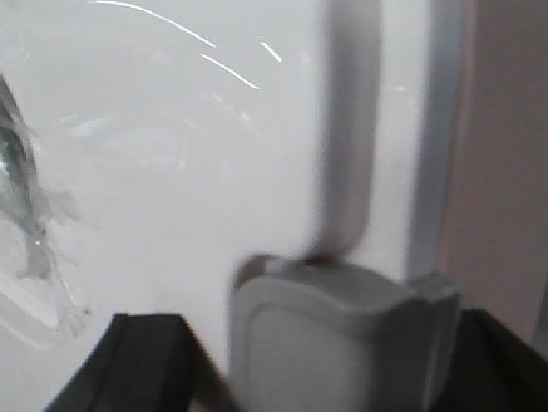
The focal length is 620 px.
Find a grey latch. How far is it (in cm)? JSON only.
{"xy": [340, 356], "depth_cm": 8.5}
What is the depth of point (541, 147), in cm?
11.4
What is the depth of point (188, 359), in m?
0.106
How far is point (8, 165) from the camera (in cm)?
16.0
